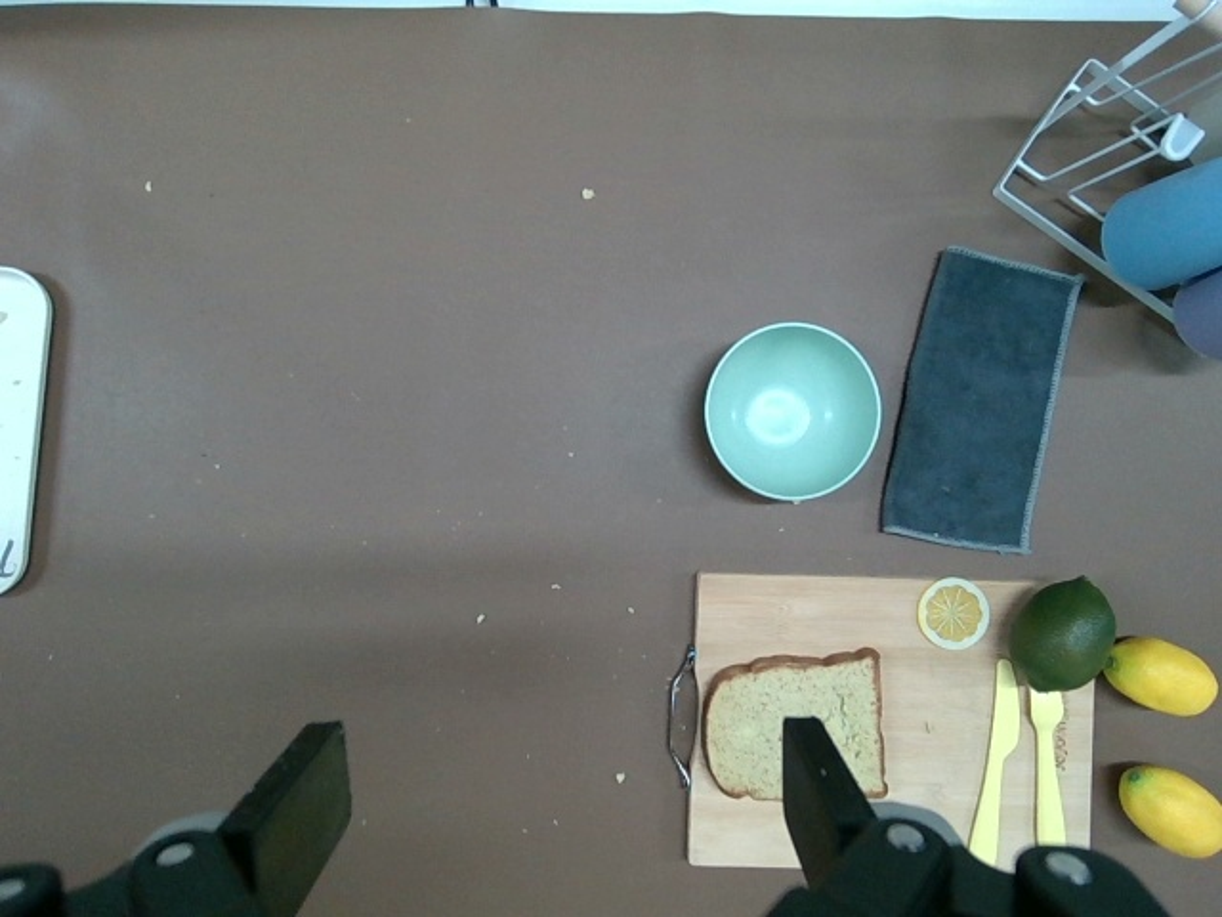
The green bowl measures 0.132 m across.
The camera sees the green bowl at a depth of 0.594 m.
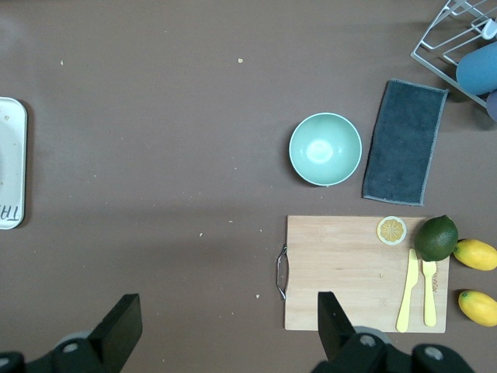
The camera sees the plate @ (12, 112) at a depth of 0.595 m.
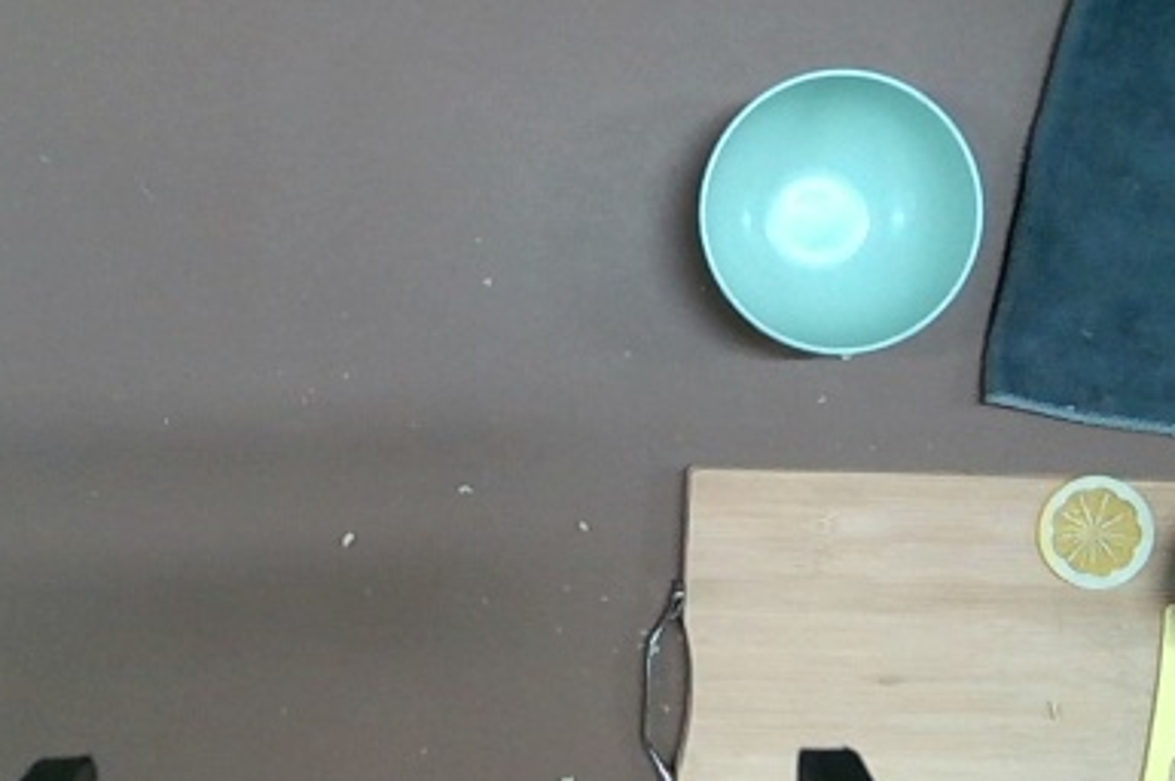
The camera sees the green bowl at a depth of 0.592 m.
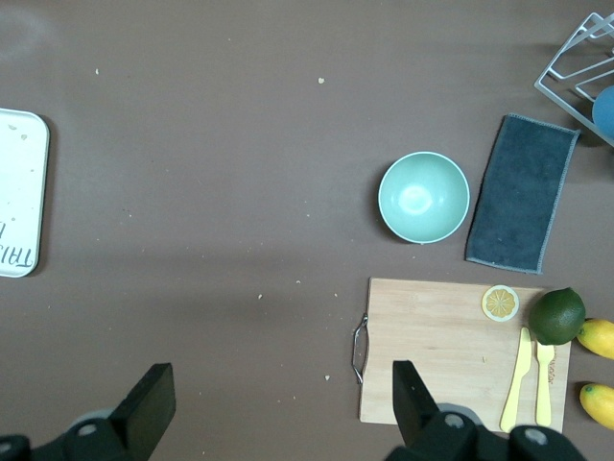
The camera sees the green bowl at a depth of 0.581 m.
